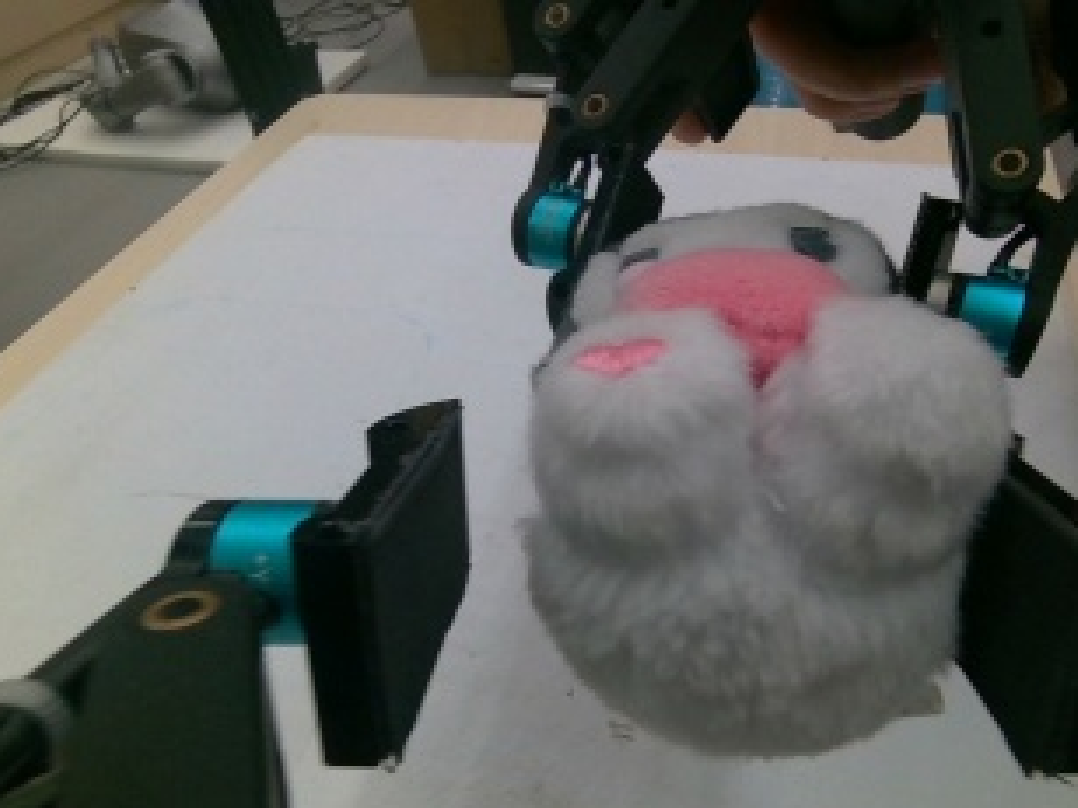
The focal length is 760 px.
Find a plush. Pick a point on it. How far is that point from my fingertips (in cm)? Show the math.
Where the fingertips would meet: at (673, 469), depth ~ 11.4 cm
Plush: at (771, 410), depth ~ 7.3 cm
Forward = object depth - fingertip depth = 7.3 - 11.4 = -4.1 cm
Right of the fingertips ~ 0.6 cm
Down from the fingertips ~ -0.8 cm
Straight-line distance = sqrt(forward**2 + right**2 + down**2) = sqrt((-4.1)**2 + 0.6**2 + (-0.8)**2) = 4.2 cm
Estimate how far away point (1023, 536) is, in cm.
7.4
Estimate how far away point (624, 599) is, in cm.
7.3
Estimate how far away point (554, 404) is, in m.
0.071
